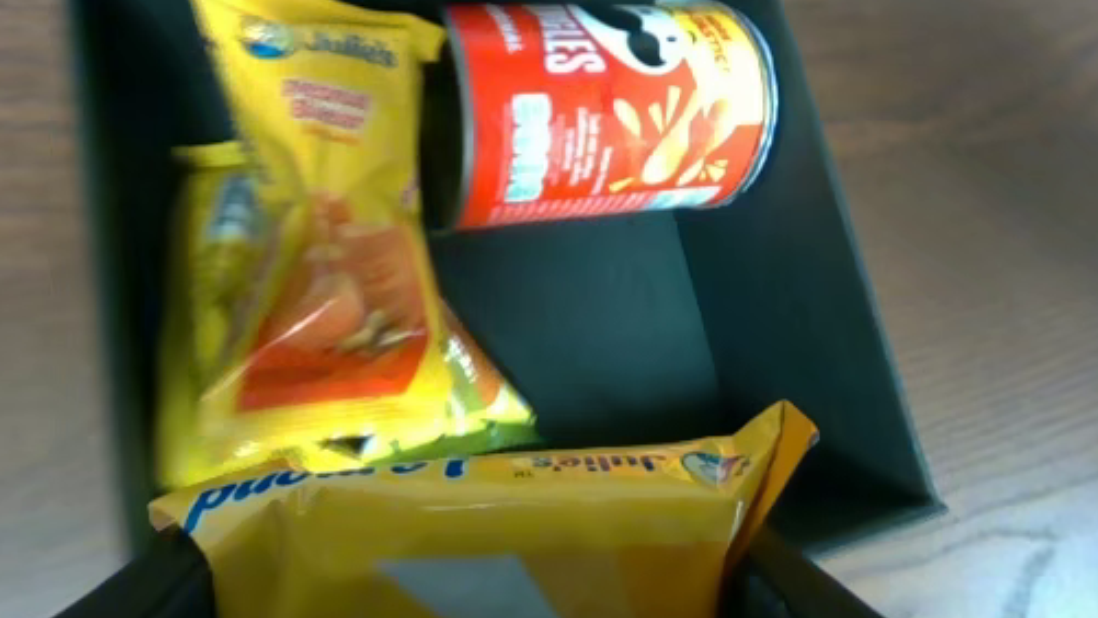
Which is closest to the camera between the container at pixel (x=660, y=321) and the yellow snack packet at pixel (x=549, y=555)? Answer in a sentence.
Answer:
That would be the yellow snack packet.
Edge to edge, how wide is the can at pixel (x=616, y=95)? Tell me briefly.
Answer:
About 6.0cm, judging by the image.
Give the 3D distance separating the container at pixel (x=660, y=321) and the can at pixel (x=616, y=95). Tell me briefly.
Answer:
Around 9.9cm, point to point.
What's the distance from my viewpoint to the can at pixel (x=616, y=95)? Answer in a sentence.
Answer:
Its depth is about 19.7cm.
